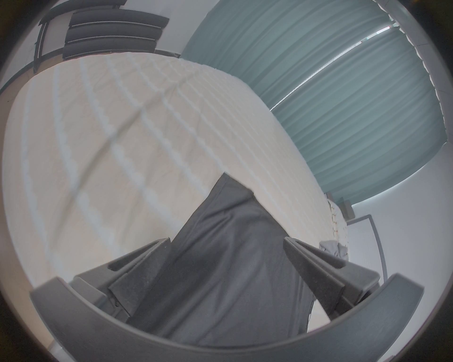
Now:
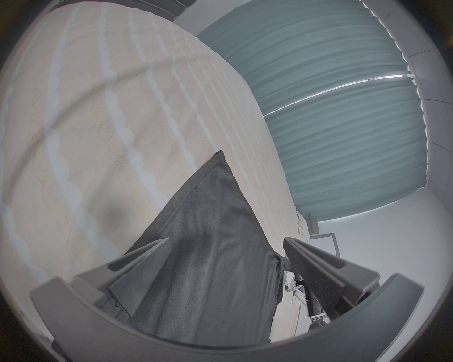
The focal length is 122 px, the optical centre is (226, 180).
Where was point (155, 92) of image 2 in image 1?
[153, 131]
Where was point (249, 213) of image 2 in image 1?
[268, 216]
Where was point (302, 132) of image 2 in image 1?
[314, 116]
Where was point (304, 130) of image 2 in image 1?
[316, 112]
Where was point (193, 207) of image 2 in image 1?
[207, 224]
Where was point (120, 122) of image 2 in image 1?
[130, 168]
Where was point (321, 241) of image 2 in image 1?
[358, 226]
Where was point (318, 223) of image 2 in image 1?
[353, 206]
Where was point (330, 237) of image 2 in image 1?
[367, 220]
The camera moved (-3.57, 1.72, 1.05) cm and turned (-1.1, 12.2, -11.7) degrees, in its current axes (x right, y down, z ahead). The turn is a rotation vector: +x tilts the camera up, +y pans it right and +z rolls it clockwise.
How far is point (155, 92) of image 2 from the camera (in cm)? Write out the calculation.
Match in image 1: (153, 131)
Lens distortion: too large to triangulate
Depth by eye ≈ 14.8 cm
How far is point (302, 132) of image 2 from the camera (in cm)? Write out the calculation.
Match in image 1: (314, 116)
Lens distortion: too large to triangulate
Depth by eye ≈ 122.4 cm
